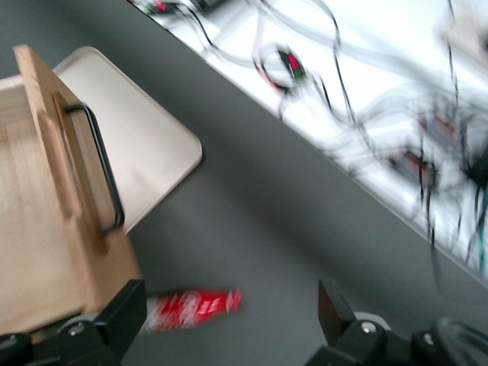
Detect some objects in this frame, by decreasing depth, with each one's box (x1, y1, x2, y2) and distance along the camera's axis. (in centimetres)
1. black cable: [179, 4, 255, 68]; 67.9 cm
2. black cable: [448, 41, 459, 118]; 64.4 cm
3. black cable: [313, 77, 336, 115]; 64.2 cm
4. beige plastic tray: [54, 47, 202, 232]; 61.3 cm
5. black cable: [460, 118, 470, 171]; 60.4 cm
6. black cable: [425, 169, 436, 246]; 58.1 cm
7. wooden drawer: [0, 46, 140, 334]; 33.1 cm

